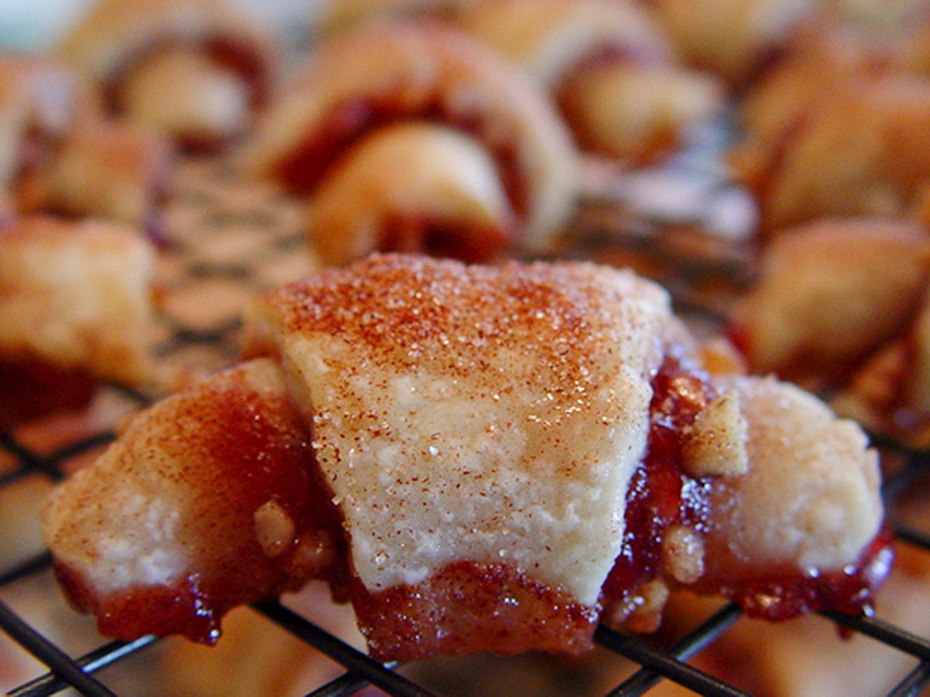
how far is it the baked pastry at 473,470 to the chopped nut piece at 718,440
0.018 m

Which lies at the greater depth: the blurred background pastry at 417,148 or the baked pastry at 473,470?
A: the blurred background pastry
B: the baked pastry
A

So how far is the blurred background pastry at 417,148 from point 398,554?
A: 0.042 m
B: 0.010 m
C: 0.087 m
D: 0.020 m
C

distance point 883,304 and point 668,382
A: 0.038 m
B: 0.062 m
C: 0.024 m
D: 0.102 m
A

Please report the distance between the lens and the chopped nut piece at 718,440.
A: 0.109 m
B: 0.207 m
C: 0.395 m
A

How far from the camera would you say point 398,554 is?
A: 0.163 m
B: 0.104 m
B

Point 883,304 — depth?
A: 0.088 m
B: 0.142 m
B

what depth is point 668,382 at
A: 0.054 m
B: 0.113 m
B

